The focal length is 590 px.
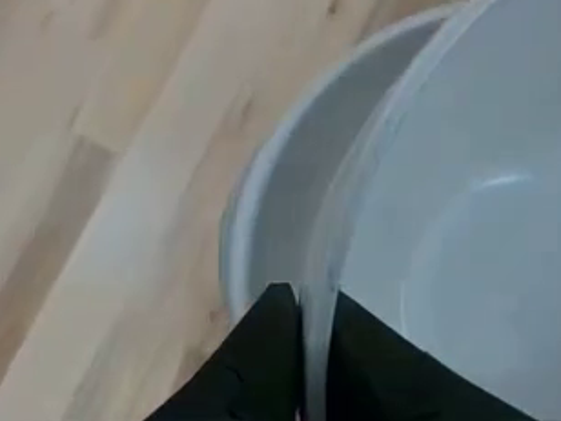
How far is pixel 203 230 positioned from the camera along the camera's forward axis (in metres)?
0.37

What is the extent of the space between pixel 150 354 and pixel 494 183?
10.72 inches

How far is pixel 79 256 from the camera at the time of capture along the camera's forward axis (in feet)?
1.18

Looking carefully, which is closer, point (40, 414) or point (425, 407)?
point (425, 407)

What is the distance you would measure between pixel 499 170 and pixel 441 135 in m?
0.02

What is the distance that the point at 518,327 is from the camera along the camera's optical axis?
0.15 metres

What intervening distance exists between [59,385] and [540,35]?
1.095 ft

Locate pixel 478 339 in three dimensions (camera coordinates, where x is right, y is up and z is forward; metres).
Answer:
(0.048, -0.031, 0.147)

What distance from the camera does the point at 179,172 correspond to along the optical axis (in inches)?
14.51

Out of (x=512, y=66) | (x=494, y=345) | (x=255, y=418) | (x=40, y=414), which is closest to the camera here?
(x=255, y=418)

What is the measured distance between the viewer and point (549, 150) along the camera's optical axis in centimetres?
14.3

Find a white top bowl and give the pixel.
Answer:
[274,190]

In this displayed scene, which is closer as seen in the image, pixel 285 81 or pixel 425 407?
pixel 425 407

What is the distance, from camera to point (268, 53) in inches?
14.83

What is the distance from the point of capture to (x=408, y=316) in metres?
0.14

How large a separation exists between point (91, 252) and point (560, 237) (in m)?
0.28

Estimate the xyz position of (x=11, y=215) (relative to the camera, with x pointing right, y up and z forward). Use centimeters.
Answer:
(-16.9, -0.3, 35.8)

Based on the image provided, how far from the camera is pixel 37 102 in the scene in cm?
36.3
